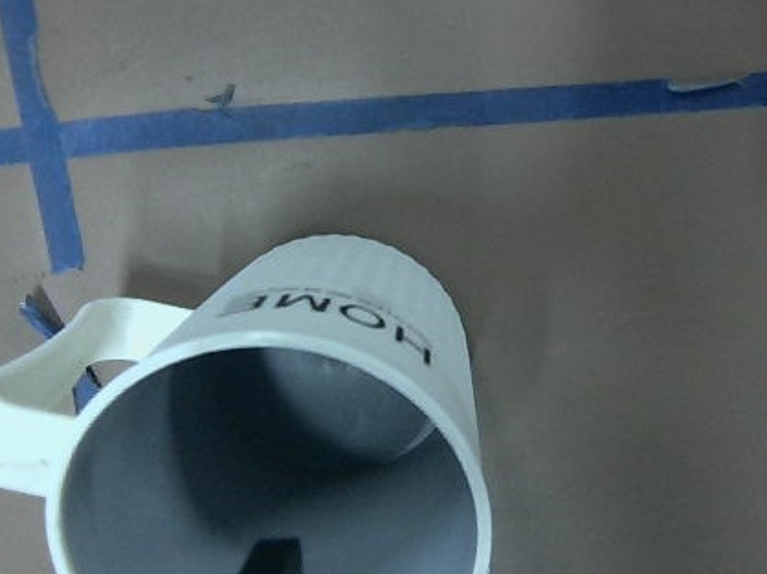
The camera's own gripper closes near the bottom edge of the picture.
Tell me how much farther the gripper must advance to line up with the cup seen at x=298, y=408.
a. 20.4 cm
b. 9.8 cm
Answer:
b
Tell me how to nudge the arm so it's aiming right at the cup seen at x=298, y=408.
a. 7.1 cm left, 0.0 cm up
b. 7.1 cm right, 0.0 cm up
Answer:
a
